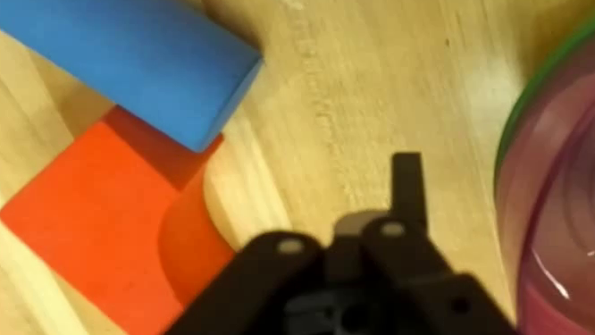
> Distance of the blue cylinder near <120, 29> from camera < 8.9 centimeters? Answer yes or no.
no
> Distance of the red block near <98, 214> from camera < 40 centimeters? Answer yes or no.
yes
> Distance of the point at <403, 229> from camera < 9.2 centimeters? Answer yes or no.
no
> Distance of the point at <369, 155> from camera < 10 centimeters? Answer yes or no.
no
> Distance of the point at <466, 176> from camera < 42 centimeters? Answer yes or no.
yes
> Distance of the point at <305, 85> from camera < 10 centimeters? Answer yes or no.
no
